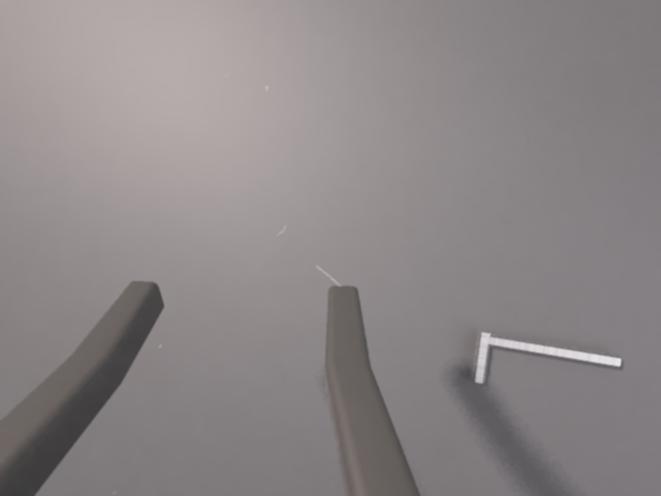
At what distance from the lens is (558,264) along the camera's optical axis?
0.152m

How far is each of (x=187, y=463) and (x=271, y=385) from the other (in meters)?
0.053

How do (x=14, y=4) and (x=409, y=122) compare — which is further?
(x=14, y=4)

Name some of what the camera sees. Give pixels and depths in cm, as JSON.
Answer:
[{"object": "hex key", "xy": [536, 349], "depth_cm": 14.8}]

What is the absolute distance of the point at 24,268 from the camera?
0.637ft

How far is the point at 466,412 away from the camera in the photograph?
0.156 metres

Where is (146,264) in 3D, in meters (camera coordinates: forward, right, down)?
(0.183, -0.084, 0.007)

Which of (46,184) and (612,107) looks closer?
(612,107)

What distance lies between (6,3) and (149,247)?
5.78 inches

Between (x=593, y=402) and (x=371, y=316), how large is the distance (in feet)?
0.287

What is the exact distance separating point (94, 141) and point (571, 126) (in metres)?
0.207

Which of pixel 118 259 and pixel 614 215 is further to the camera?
pixel 118 259

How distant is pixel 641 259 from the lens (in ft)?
0.482

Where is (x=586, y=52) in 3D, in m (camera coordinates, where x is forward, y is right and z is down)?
(0.152, 0.097, -0.075)

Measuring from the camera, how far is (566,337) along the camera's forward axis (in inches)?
5.93

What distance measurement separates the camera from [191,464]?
0.176m

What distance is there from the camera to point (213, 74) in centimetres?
17.9

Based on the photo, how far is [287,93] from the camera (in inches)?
6.80
